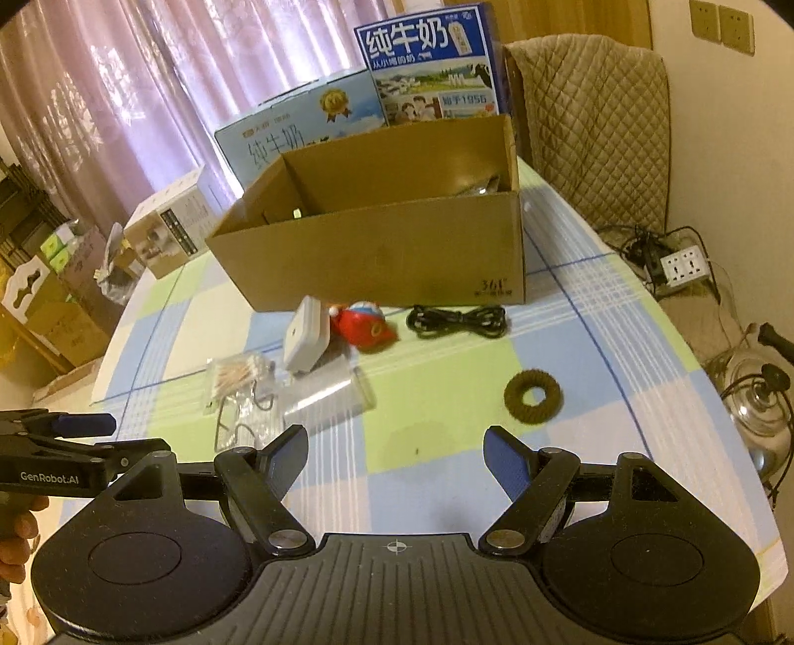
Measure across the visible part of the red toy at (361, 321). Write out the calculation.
Real size ~ 4.6 cm
Endpoints: (358, 302), (367, 349)
Size in the image = sqrt((367 - 358)**2 + (349 - 302)**2) = 48 px
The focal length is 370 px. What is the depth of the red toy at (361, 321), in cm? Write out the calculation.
Depth = focal length * real size / size in the image = 370 * 4.6 / 48 = 35.5 cm
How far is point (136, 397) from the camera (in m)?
0.437
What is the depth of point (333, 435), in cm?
32.3
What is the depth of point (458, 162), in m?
0.456
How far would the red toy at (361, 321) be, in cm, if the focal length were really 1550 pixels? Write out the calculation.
Depth = focal length * real size / size in the image = 1550 * 4.6 / 48 = 148.5 cm
